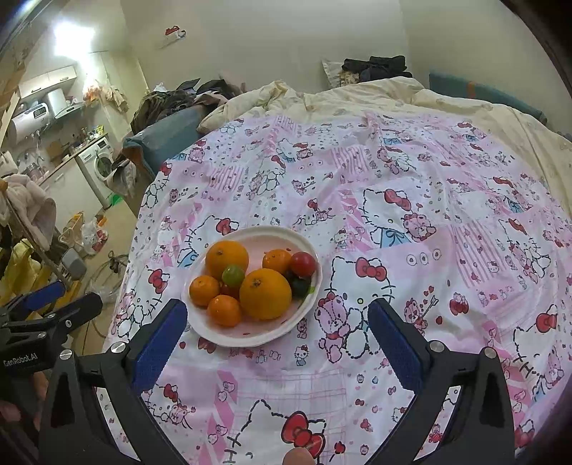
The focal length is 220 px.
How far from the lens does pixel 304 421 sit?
15.9cm

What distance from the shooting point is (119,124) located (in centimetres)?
213.5

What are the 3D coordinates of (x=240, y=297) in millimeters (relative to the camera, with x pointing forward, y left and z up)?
(255, 44, -70)

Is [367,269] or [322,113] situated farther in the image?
[322,113]

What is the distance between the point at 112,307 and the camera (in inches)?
38.10

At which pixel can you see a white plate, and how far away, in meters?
(250,338), 0.231 meters

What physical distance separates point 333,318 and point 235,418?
15.9 cm

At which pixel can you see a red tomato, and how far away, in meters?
(303, 264), 0.267 meters

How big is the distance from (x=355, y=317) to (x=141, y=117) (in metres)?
1.05

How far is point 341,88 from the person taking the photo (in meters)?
1.05

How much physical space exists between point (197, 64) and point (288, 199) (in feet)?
4.87

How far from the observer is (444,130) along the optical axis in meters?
0.50

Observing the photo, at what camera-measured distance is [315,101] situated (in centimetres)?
87.5

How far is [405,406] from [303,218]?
0.32 m

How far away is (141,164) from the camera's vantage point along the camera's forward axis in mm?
477

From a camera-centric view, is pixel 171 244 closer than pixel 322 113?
Yes

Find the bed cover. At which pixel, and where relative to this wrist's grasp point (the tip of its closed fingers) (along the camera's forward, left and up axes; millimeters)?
[411,172], offset (245, -272, 170)

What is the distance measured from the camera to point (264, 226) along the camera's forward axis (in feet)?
1.16

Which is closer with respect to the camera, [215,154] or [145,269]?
[145,269]

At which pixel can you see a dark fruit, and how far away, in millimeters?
(299,285), 265 millimeters

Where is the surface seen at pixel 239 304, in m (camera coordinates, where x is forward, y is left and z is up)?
(0.257, 0.046, -0.080)

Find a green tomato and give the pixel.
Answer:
(233, 275)
